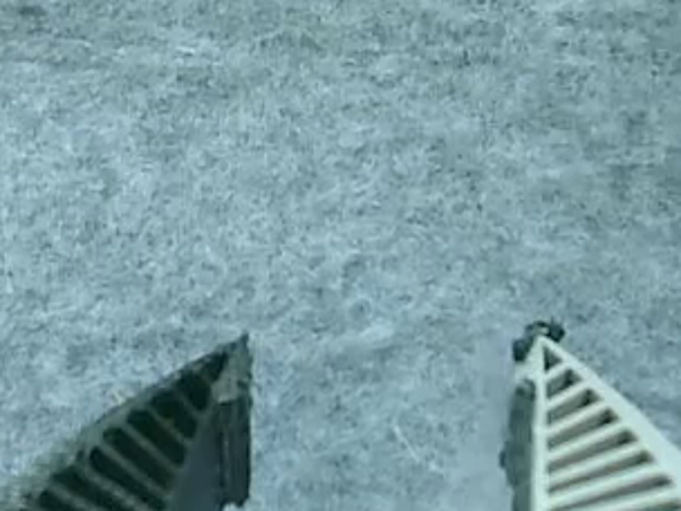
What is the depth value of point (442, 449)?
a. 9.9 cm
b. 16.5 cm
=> b
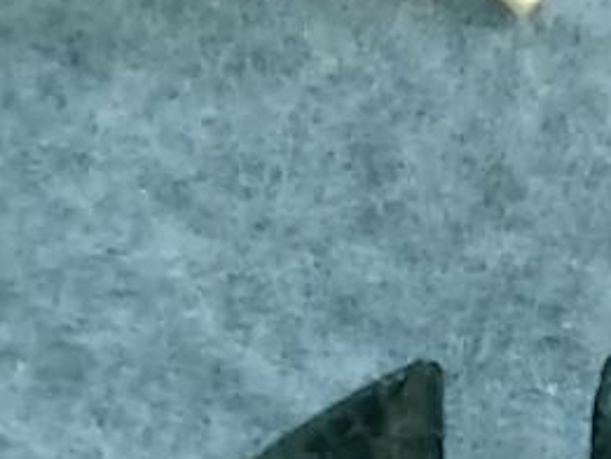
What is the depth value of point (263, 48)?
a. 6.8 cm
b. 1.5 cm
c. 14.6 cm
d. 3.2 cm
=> c
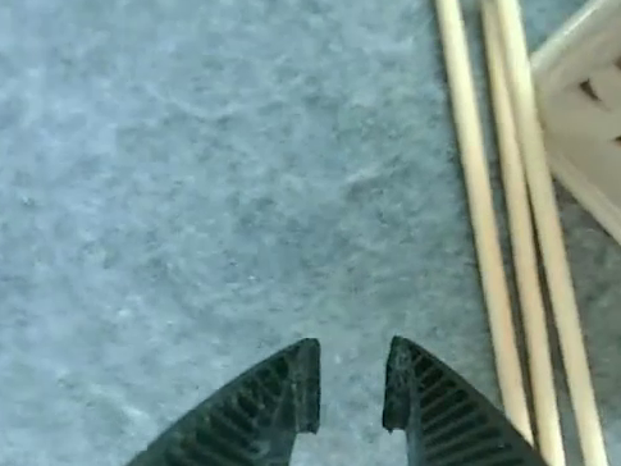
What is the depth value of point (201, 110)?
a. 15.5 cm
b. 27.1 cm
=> a
